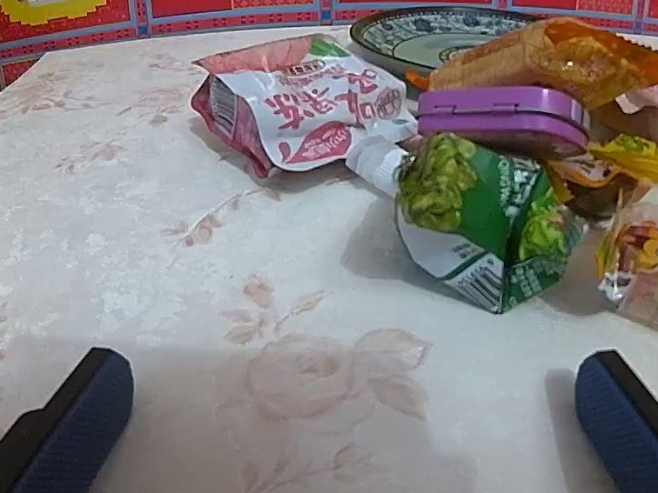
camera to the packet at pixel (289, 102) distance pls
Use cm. 18.1 cm
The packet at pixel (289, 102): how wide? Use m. 0.076 m
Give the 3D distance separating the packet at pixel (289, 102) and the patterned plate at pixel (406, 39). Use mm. 182 mm
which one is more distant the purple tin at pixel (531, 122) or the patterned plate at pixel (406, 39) the patterned plate
